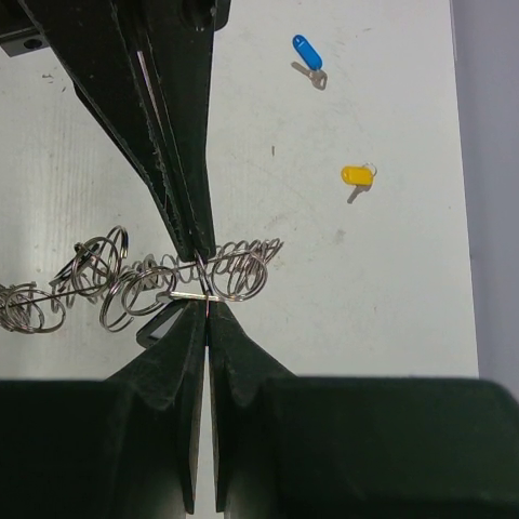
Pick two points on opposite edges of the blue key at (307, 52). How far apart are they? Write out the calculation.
Actual span ≈ 4.7 cm
Edges: (295, 37), (320, 69)
Span in the image = √((320 − 295)² + (69 − 37)²) = 41 px
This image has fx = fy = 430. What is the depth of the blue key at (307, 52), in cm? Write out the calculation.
Distance from the camera = focal length × actual span / span in the image = 430 × 4.7 / 41 = 49.3 cm
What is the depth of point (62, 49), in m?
0.096
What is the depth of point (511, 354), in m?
0.585
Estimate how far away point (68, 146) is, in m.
0.366
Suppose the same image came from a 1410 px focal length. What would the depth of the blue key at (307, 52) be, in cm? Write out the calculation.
Distance from the camera = focal length × actual span / span in the image = 1410 × 4.7 / 41 = 161.6 cm
